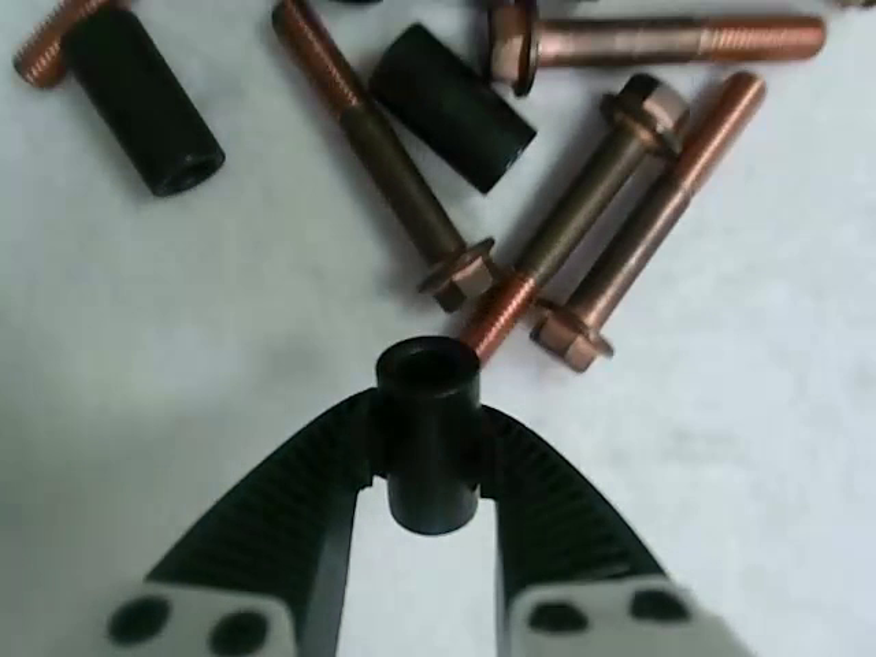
The camera sees the sleeve at column 430, row 471 at a depth of 0.119 meters.
The physical width of the sleeve at column 430, row 471 comes out to 0.018 meters.
From the viewpoint of this photo, the loose bolts at column 392, row 156 is 0.136 meters away.
